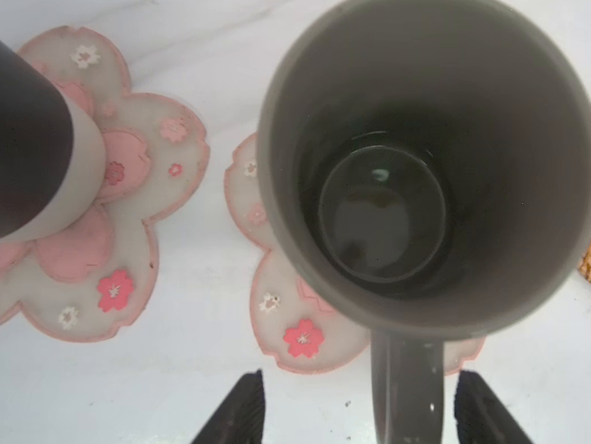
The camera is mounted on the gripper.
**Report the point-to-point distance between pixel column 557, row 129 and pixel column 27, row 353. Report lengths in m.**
0.235 m

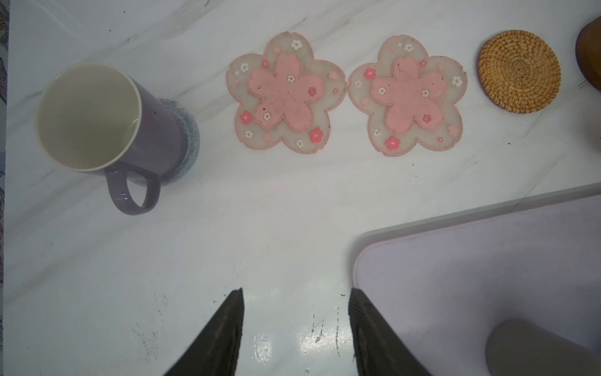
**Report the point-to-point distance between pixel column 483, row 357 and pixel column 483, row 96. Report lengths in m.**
0.292 m

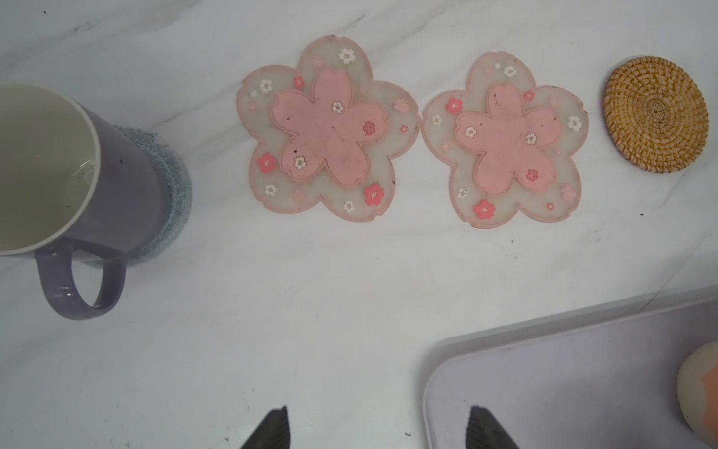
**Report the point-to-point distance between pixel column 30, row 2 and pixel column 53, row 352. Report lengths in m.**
0.265 m

